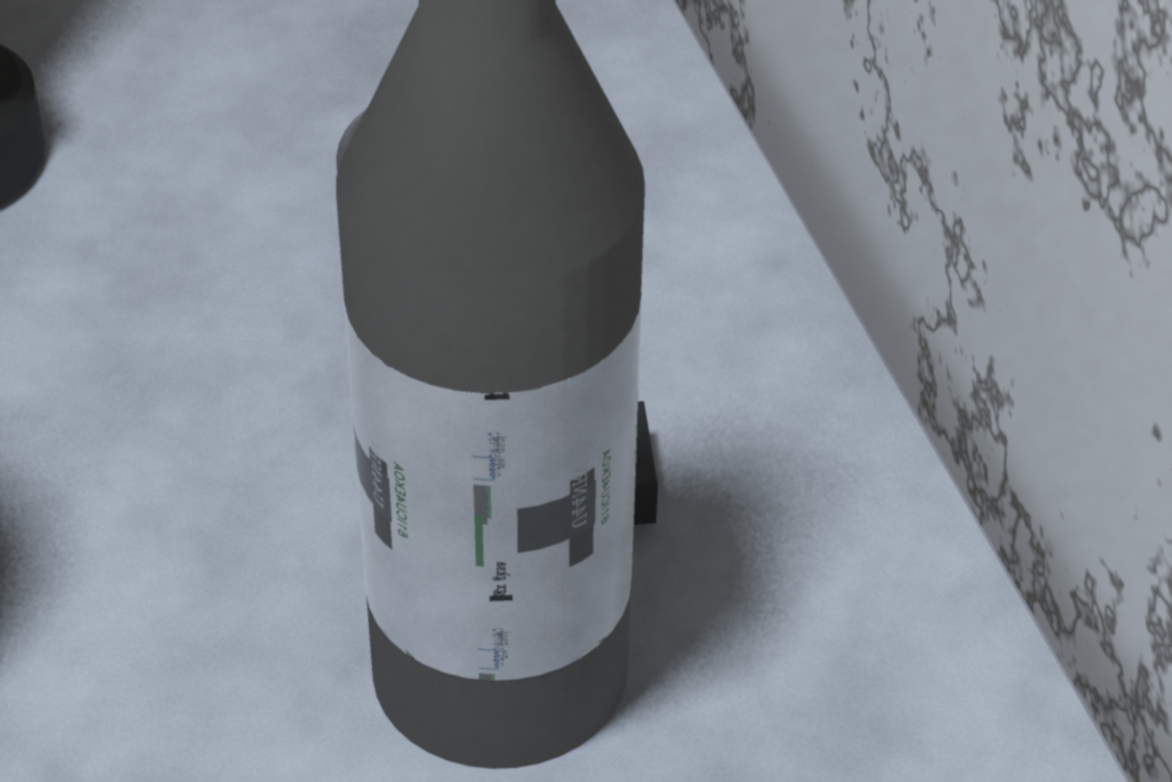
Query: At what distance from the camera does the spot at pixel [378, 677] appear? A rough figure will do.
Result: Approx. 0.72 metres.
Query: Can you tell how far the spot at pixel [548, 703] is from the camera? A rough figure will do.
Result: Approx. 0.70 metres.
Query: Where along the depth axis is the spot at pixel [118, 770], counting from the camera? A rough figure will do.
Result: Approx. 0.71 metres.
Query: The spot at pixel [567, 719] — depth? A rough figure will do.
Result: Approx. 0.71 metres.
